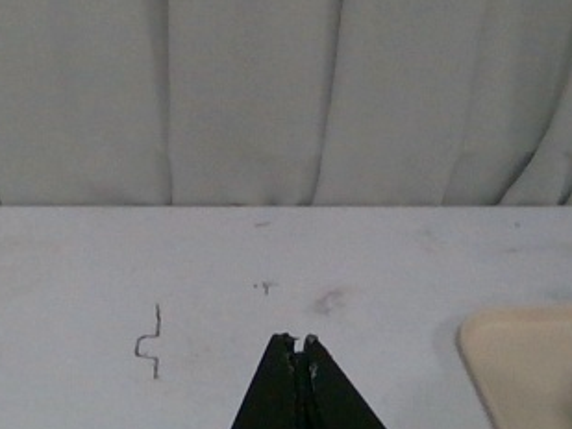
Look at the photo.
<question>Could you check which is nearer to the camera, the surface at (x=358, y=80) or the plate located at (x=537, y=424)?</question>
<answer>plate located at (x=537, y=424)</answer>
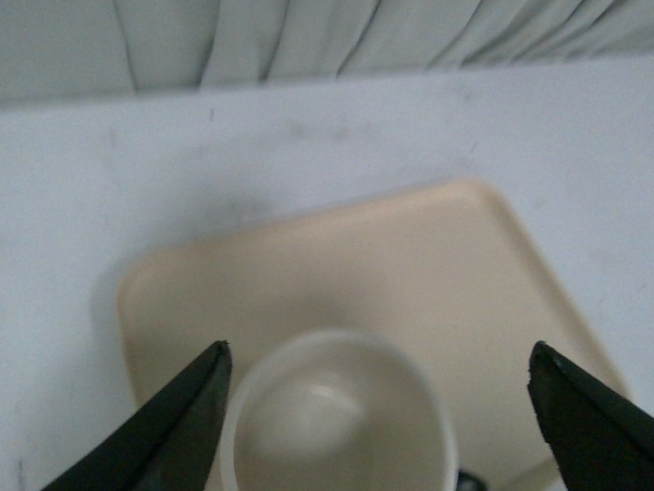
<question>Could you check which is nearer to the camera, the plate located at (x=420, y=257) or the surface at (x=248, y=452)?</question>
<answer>surface at (x=248, y=452)</answer>
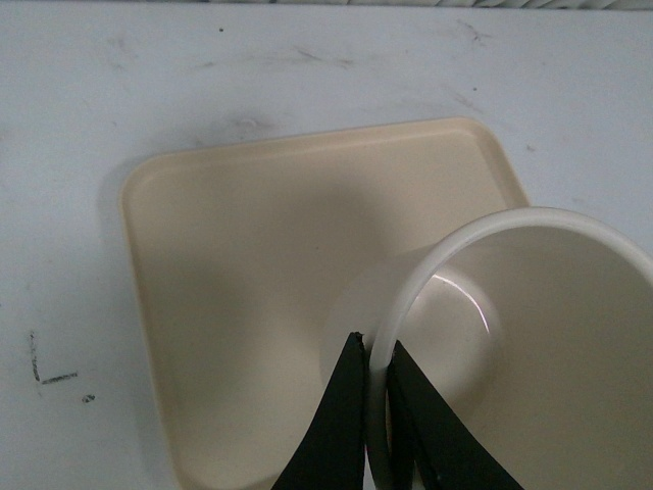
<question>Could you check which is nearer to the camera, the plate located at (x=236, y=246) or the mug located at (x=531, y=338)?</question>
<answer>mug</answer>
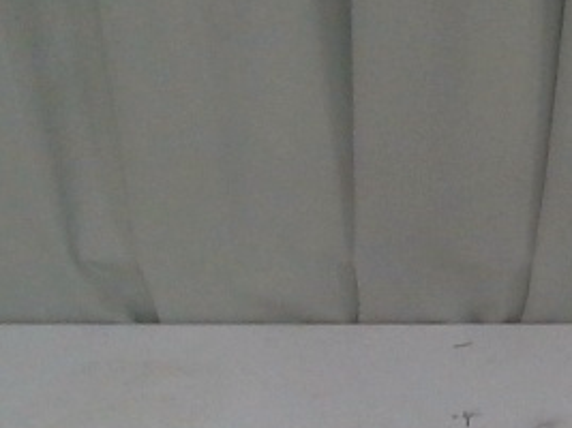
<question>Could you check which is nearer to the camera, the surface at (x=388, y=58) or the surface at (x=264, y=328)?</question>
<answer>surface at (x=388, y=58)</answer>
